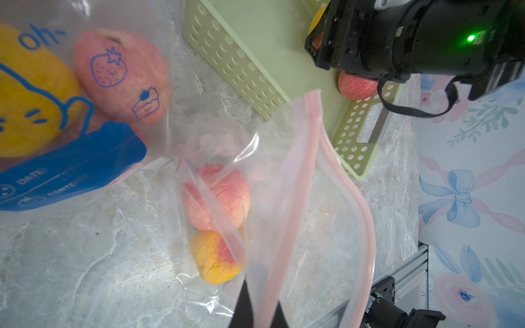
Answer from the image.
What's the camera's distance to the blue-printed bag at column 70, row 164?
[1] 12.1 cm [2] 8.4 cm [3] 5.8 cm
[1]
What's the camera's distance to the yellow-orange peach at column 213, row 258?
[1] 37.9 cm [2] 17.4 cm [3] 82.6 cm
[2]
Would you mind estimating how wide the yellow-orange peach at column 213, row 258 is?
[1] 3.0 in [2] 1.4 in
[2]
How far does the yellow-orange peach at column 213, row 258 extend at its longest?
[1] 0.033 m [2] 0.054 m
[2]
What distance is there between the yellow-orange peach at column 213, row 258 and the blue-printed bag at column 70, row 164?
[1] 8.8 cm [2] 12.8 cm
[2]
